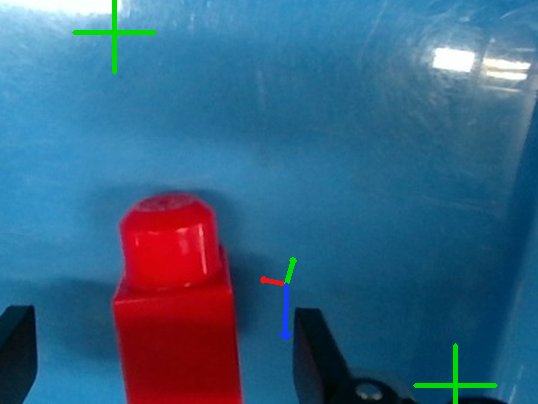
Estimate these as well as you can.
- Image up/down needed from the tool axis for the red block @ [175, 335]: up
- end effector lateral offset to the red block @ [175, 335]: right: 0.5cm
